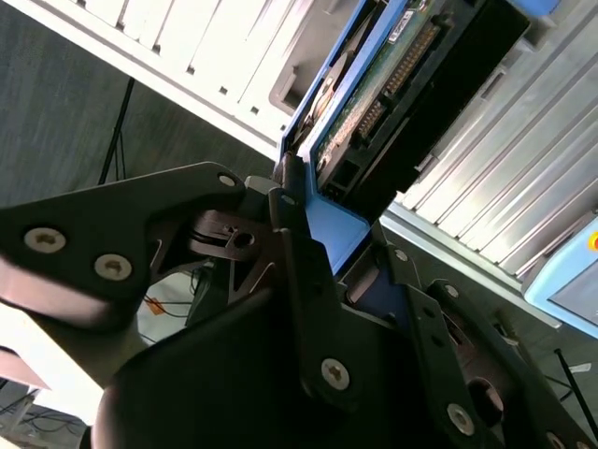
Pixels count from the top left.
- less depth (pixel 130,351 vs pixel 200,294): pixel 130,351
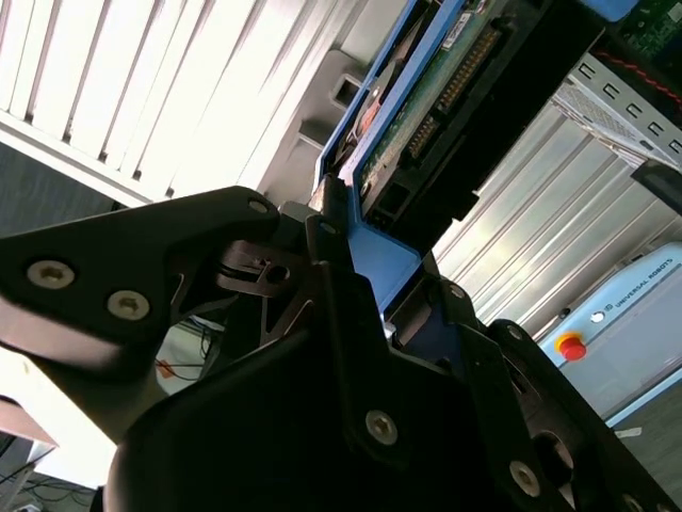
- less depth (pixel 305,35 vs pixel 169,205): pixel 169,205
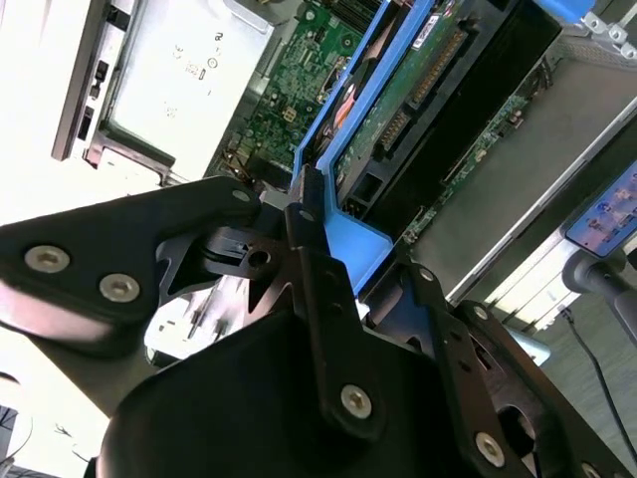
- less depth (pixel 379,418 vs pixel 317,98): pixel 379,418
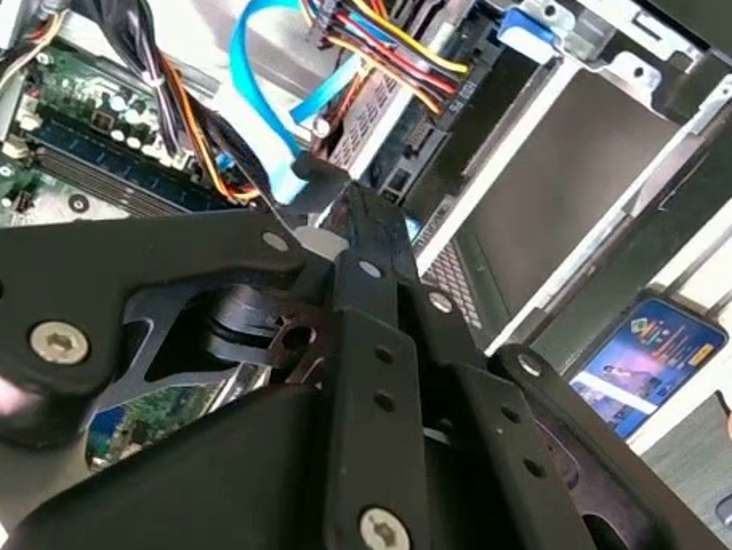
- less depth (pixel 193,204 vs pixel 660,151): pixel 660,151
